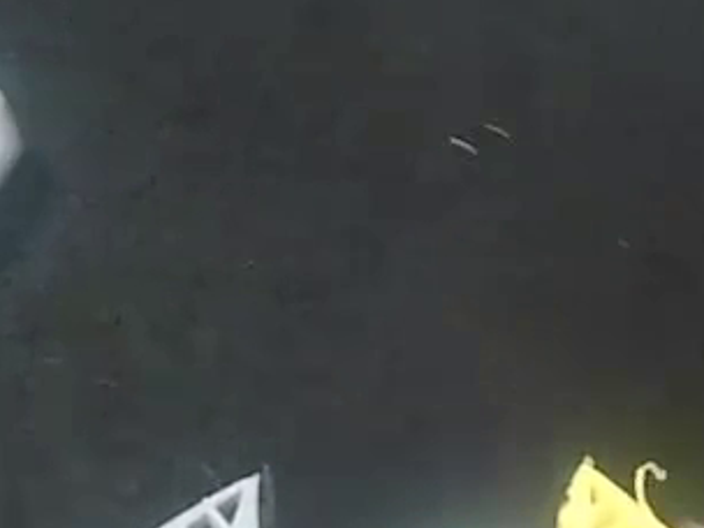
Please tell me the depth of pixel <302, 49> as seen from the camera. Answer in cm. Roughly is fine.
I'd say 25 cm.
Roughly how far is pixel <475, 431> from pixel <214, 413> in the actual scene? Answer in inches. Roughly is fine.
Just about 2 in.
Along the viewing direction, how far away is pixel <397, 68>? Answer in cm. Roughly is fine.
Pixel <397, 68> sits about 25 cm away.
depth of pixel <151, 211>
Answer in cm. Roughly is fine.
Roughly 22 cm from the viewpoint.
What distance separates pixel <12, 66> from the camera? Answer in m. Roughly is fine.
I'd estimate 0.24 m.
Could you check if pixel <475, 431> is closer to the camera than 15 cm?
no
